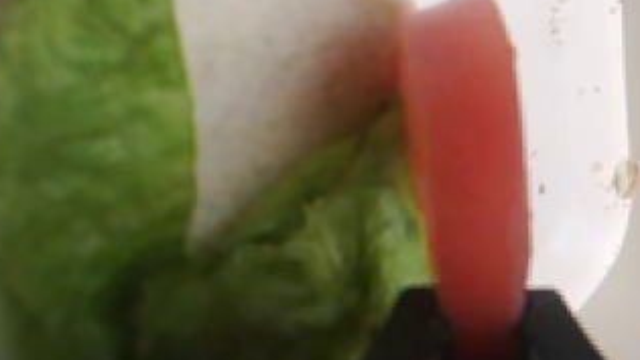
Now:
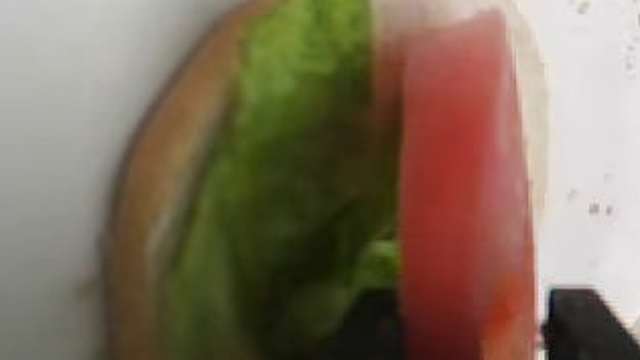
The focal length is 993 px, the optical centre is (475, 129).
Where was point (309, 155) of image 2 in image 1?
[100, 163]
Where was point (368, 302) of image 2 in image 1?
on the gripper
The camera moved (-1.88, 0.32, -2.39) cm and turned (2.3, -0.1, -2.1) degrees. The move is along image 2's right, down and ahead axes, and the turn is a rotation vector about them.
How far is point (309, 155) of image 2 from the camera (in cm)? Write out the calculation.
Match in image 1: (100, 163)
Lens distortion: small
Without the rotation = (100, 163) rotated by (-2.3, 0.1, 2.1) degrees = (100, 189)
Parallax in x = 100 - 309 = -209 px
Pixels from centre = 100 - 475 = -375 px
Depth = (focal length · move right - pixels from centre · move ahead) / parallax = (993 · (-1.88) - (-375) · (-2.39)) / (-209) = (-1866.84 - 896.25) / (-209) = -2763.09 / (-209) = 13.2 cm
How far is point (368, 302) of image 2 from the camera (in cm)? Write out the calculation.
Match in image 1: it moves with the camera, so can't triangulate
Depth by eye ≈ 11.2 cm
